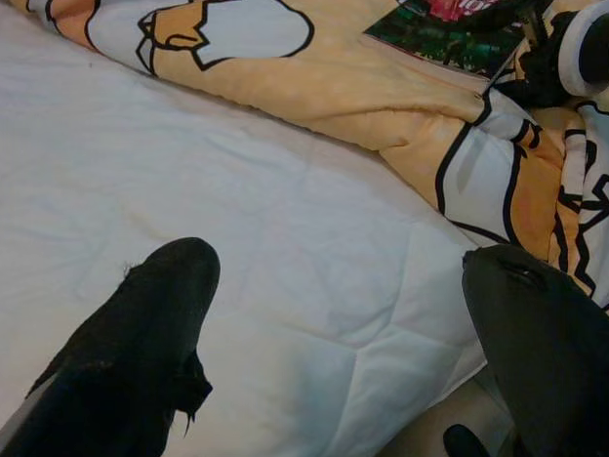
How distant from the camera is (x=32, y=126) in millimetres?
380

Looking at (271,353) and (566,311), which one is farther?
(271,353)

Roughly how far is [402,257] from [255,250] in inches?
4.45

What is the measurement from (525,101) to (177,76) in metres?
0.32

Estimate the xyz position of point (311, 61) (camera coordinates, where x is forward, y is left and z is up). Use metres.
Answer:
(0.361, -0.007, 0.152)

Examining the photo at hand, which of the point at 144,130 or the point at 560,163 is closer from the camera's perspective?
the point at 560,163

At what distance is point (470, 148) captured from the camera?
11.69 inches

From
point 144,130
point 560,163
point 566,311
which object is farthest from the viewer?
point 144,130

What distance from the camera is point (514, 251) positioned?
0.09 metres

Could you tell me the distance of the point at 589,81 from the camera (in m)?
0.29

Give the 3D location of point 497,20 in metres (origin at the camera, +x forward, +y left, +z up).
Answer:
(0.408, -0.199, 0.214)

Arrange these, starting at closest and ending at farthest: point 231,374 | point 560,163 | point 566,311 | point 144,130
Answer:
point 566,311
point 231,374
point 560,163
point 144,130

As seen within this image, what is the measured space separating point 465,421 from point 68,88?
0.91m

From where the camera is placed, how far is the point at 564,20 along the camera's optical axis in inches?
11.33

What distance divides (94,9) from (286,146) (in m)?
0.28

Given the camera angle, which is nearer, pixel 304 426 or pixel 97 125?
pixel 304 426

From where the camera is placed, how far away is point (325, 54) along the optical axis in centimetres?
37.8

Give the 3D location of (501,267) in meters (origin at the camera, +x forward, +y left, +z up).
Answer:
(0.084, -0.042, -0.008)

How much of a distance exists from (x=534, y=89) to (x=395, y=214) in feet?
0.50

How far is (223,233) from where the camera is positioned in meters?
0.31

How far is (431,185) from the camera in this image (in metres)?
0.31

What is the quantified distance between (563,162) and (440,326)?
16.4 cm

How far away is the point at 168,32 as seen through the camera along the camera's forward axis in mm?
393
